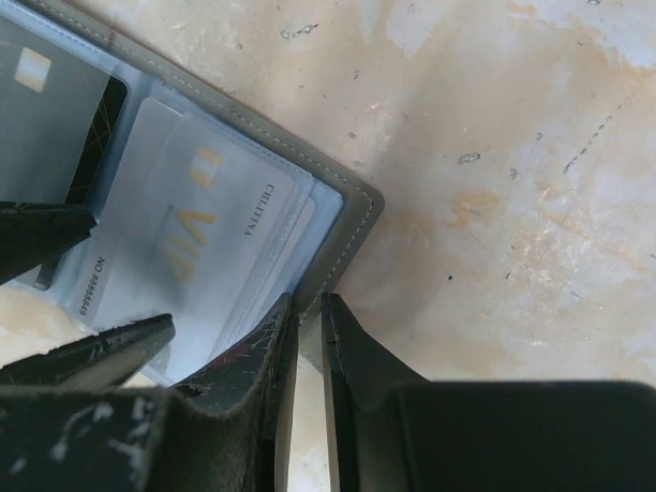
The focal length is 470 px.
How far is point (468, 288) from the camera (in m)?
0.143
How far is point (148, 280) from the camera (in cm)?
15.5
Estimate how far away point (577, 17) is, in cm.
12.0
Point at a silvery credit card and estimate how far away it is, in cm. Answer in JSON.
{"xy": [204, 196], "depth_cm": 14.4}
